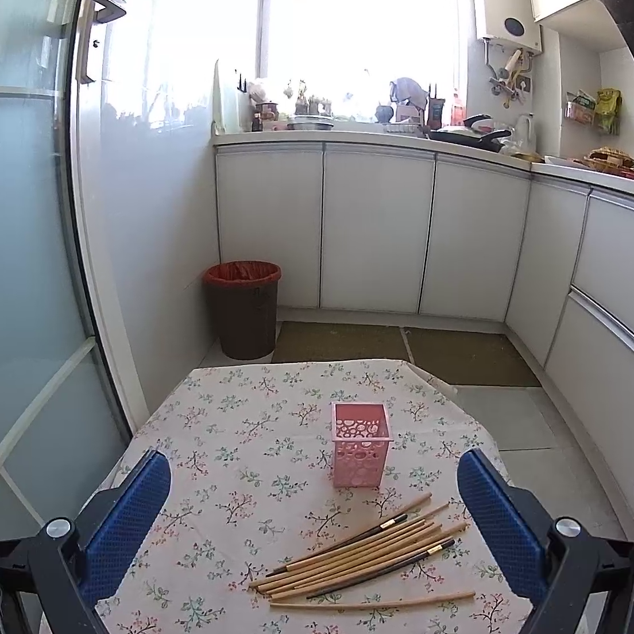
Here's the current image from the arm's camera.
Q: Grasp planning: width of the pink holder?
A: 70 millimetres
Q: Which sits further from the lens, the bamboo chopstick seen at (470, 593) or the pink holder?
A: the pink holder
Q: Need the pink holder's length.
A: 120 millimetres
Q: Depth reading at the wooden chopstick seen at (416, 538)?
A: 397 millimetres
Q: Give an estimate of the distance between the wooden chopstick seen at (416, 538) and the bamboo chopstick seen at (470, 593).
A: 105 millimetres
